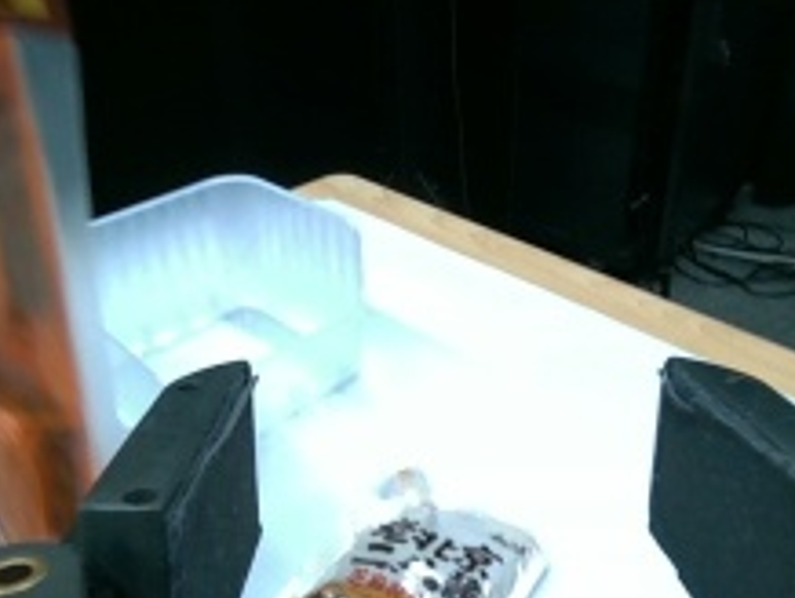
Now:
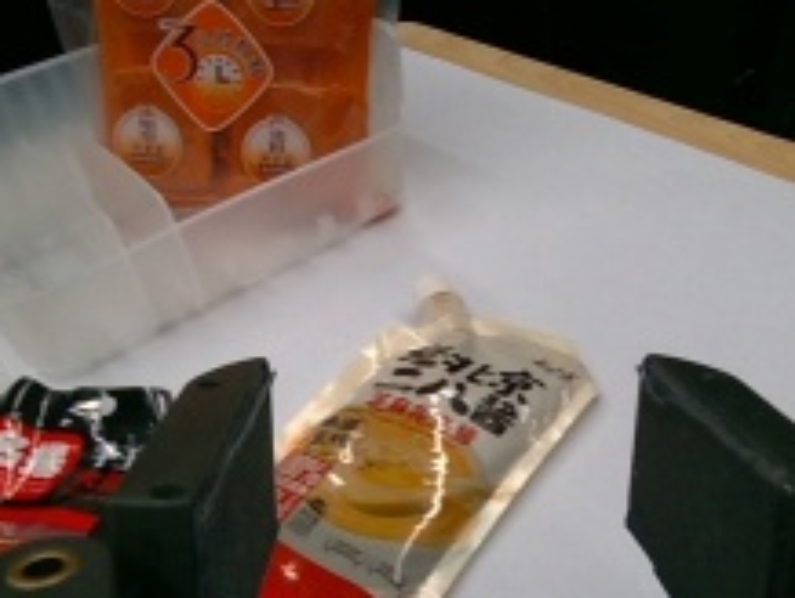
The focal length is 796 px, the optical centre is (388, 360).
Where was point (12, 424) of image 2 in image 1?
out of view
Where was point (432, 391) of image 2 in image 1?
[404, 568]
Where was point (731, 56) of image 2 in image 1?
[627, 186]
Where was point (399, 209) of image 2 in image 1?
[356, 376]
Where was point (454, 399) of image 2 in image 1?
[425, 576]
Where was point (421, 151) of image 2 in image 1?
[371, 316]
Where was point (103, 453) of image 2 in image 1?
out of view
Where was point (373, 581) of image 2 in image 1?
out of view
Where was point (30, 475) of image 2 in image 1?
out of view
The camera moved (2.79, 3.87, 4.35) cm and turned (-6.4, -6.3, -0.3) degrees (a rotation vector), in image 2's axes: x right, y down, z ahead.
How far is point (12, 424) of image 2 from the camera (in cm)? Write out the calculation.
In image 1: out of view, so can't triangulate
Depth ≈ 30.9 cm
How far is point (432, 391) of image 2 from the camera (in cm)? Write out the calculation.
In image 1: (404, 568)
Lens distortion: small
With the camera's turn undone = (404, 568) rotated by (6.4, 6.3, 0.3) degrees = (490, 477)
Parallax in y = 477 − 391 = 86 px
Pixels from centre = 477 − 360 = 117 px
Depth = (focal length × move down − pixels from centre × move ahead) / parallax = (796 × 3.87 − 117 × 4.35) / 86 = (3080.52 − 508.95) / 86 = 2571.57 / 86 = 29.9 cm
